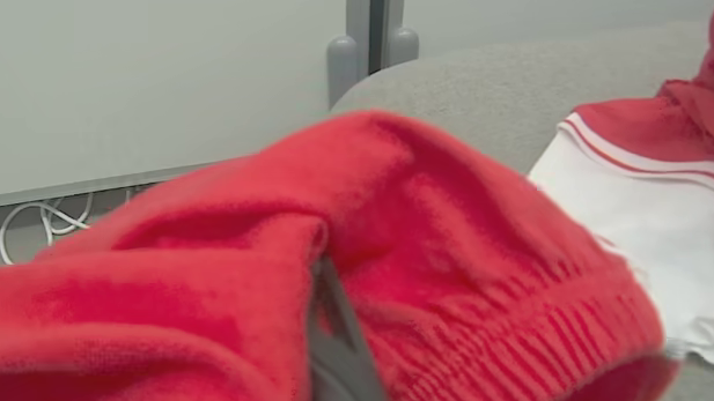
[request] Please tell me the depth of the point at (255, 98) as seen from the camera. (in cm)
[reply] About 75.9 centimeters.
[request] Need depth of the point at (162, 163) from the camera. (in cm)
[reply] About 78.5 centimeters.
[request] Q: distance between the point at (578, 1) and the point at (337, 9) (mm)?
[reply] About 321 millimeters.
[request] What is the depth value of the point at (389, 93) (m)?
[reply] About 0.424 meters.
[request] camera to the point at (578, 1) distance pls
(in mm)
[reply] About 785 millimeters.
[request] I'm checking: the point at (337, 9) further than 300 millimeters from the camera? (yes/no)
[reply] Yes.
